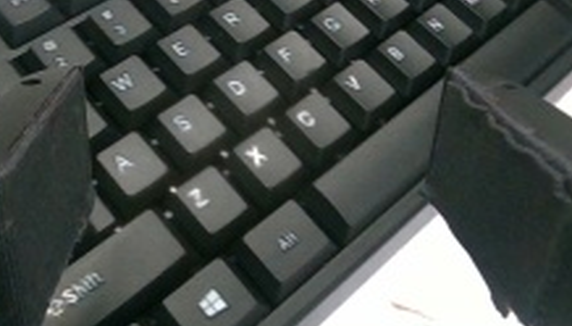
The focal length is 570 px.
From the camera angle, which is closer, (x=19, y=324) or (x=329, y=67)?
(x=19, y=324)

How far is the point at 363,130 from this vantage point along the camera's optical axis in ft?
0.528

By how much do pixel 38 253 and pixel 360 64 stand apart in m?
0.111

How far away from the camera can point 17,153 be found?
0.076m

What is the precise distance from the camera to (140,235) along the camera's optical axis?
0.130 metres

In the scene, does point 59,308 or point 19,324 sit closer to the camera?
point 19,324

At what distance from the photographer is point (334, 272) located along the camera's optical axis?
0.141m

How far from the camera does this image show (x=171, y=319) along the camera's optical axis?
12.3 cm

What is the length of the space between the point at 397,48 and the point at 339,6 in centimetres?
2.2

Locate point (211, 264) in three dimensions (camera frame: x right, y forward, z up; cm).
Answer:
(-1.8, 13.1, -2.3)

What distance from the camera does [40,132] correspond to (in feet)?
0.272

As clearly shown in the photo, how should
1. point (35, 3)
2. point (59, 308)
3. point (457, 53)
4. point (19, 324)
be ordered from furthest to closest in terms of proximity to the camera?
point (457, 53), point (35, 3), point (59, 308), point (19, 324)

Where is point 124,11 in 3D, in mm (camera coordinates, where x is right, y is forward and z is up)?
(-46, 157, 43)

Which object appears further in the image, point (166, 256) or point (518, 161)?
point (166, 256)

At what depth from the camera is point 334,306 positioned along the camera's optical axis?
5.97 inches

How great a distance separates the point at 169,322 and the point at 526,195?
3.05 inches

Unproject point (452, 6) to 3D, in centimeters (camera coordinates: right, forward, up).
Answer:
(5.3, 18.9, 5.0)

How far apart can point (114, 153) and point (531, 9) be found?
141mm

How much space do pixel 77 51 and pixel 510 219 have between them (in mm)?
113

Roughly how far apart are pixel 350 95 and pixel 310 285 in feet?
0.177

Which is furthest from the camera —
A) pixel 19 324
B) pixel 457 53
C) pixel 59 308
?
pixel 457 53

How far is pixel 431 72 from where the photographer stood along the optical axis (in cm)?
17.4

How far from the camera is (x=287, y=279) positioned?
0.435ft
